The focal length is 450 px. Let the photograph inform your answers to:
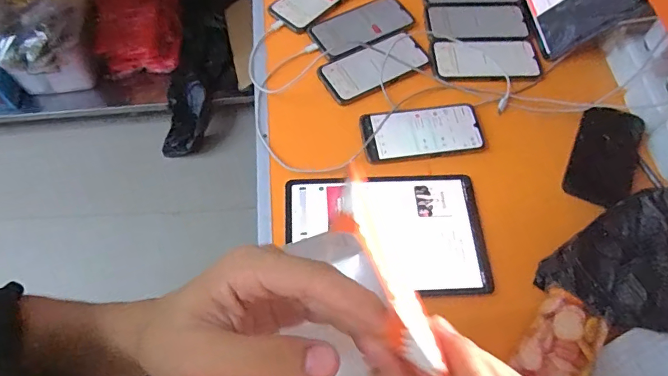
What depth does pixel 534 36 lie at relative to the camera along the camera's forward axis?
72.0cm

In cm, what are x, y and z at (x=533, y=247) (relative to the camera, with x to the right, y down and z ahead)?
(25.3, 7.5, 56.4)

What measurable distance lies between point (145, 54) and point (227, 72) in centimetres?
28.5

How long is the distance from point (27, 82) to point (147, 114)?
36.1 centimetres

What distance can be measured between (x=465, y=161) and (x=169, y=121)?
1261 millimetres

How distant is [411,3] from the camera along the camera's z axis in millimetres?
746

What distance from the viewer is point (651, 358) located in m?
0.485

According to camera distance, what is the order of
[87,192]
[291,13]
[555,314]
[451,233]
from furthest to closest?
[87,192]
[291,13]
[451,233]
[555,314]

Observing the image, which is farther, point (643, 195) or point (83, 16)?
point (83, 16)

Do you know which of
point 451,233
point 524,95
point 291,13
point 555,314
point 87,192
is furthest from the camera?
point 87,192

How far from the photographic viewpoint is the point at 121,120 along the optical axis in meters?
1.591

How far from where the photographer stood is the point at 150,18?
1.605m

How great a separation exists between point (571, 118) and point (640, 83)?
5.13 inches

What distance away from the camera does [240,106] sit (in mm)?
1598

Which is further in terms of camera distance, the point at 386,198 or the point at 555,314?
the point at 386,198

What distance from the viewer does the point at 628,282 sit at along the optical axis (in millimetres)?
507

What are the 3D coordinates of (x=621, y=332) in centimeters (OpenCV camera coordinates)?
(32.5, 16.3, 50.3)

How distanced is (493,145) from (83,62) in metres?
1.400

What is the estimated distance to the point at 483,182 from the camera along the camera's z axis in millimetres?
609

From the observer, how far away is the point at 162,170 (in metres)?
1.593

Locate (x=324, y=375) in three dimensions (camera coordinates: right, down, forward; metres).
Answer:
(-0.004, 0.081, 0.192)

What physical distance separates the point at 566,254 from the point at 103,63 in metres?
1.521

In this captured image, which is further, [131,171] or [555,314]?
[131,171]
